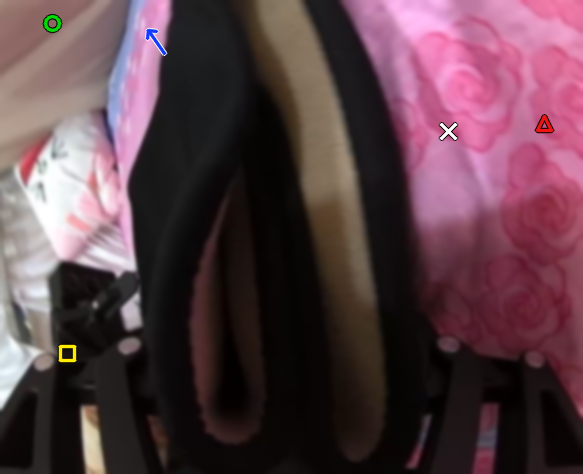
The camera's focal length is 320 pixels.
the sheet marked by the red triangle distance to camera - 6.5 centimeters
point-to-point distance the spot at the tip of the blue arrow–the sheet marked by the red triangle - 47.9 centimeters
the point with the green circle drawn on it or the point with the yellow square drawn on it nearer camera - the point with the yellow square drawn on it
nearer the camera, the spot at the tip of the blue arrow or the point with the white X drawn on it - the point with the white X drawn on it
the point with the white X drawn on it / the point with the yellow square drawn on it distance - 26.6 centimeters
